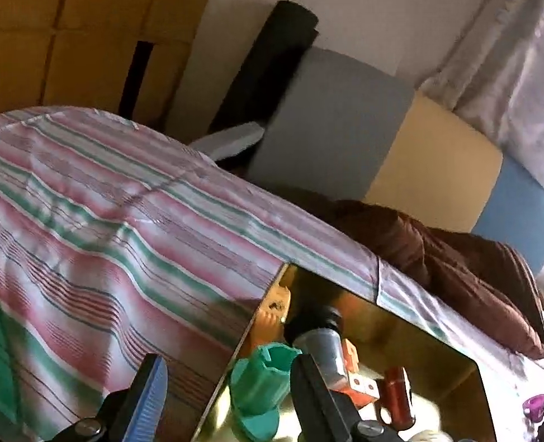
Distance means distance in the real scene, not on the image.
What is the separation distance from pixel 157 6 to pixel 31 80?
1.754 feet

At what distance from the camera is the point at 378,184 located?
1049 millimetres

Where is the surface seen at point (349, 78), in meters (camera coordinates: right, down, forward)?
(0.258, -0.466, 1.037)

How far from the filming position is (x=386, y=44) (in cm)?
114.6

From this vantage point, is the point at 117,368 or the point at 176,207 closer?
the point at 117,368

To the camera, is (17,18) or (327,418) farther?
(17,18)

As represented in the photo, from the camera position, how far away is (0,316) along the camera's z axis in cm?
20.1

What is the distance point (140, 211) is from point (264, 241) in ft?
0.56

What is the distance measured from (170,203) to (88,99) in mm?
697

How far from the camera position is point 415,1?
1.04 metres

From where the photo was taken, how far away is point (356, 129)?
1.04 metres

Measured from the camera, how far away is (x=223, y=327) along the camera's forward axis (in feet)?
1.01

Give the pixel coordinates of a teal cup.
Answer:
[263, 383]

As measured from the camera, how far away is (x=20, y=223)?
299 millimetres

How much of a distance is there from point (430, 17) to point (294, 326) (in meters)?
1.31

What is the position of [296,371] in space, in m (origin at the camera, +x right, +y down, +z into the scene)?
(0.009, 0.051, 0.110)

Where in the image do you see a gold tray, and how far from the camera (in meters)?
(454, 355), 0.345 meters

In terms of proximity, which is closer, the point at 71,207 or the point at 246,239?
the point at 71,207

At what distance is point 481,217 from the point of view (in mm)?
1003
